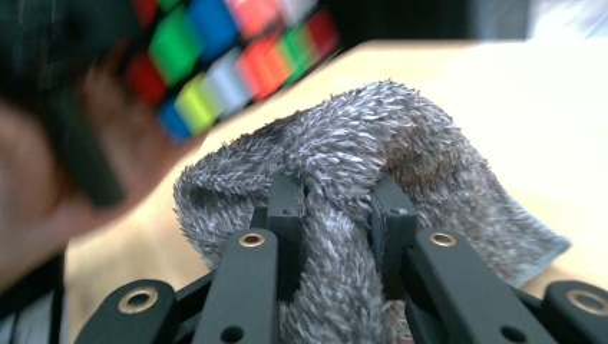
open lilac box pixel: open lilac box not found
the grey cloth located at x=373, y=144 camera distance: 9 cm
